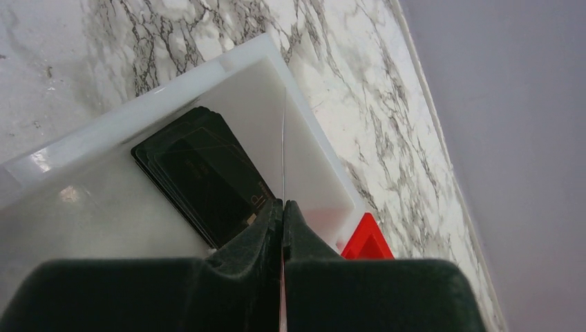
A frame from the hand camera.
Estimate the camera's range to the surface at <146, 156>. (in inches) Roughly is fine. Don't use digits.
Seven inches
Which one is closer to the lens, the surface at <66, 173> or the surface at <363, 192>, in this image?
The surface at <66, 173>
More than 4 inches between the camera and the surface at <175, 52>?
Yes
